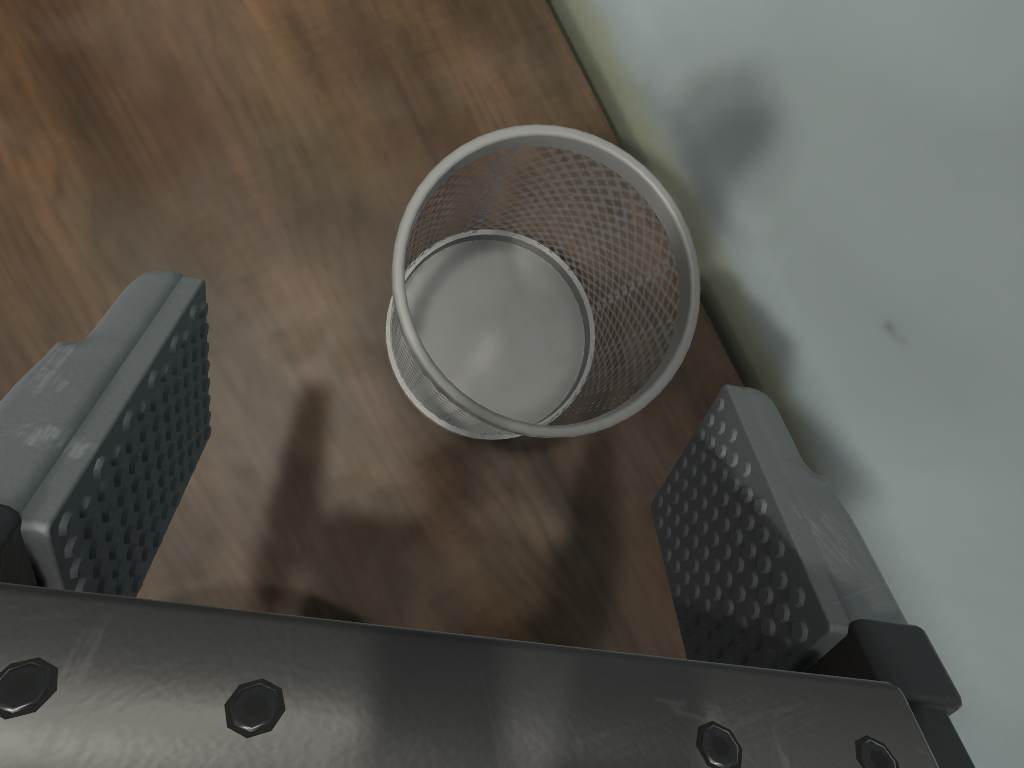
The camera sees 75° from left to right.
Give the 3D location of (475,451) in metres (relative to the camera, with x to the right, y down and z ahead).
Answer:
(-0.014, 0.027, 0.260)

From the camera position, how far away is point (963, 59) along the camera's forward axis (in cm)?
15.3

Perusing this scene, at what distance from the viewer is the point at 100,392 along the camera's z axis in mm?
85

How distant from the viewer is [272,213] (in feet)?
0.828

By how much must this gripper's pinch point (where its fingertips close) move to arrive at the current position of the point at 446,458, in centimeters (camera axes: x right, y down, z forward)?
(-1.6, 2.4, 12.7)

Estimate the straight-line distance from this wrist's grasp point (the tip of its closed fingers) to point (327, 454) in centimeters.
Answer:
13.4

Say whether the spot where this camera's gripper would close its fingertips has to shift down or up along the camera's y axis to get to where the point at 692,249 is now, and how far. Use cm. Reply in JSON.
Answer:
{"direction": "up", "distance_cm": 4.1}

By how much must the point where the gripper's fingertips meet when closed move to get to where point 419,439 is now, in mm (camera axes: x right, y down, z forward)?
(-26, 17, 125)

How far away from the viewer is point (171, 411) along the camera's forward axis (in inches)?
4.05

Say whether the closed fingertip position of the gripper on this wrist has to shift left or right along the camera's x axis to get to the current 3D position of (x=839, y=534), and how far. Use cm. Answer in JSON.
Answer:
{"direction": "right", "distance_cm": 6.0}

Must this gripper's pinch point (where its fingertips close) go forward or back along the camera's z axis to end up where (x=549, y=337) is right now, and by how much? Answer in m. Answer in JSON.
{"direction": "forward", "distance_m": 0.137}

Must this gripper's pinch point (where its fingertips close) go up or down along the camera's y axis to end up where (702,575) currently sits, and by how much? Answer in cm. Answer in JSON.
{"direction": "down", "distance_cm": 3.0}

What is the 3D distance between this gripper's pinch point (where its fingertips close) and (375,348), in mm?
134

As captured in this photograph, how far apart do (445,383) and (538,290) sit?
0.381 feet

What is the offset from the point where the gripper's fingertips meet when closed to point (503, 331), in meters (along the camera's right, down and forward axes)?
(0.006, -0.026, 0.133)

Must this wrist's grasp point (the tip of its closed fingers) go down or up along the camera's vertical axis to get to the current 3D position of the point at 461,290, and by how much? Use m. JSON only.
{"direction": "up", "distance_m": 0.042}

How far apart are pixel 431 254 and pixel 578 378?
7.6 cm

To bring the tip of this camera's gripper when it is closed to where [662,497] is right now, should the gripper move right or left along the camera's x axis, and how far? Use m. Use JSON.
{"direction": "right", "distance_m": 0.043}

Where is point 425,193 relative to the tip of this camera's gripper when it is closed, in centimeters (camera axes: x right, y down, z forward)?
(-1.2, -5.2, 3.4)

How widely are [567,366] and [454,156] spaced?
11.8 centimetres
